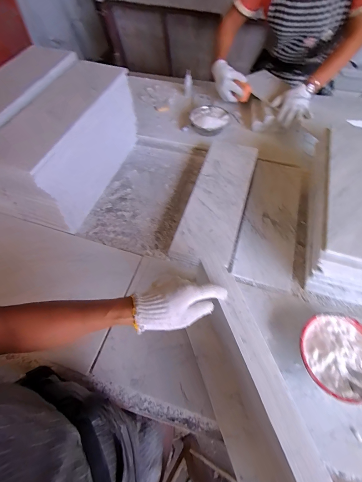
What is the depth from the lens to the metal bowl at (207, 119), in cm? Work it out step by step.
Edges: (189, 119), (230, 119)
True size parallel to the image plane ≈ 15.4 cm
Size in pixels = 230 − 189 = 41 px
Focal length ≈ 250 px
Depth = focal length × true size / size in pixels = 250 × 15.4 / 41 = 93.9 cm
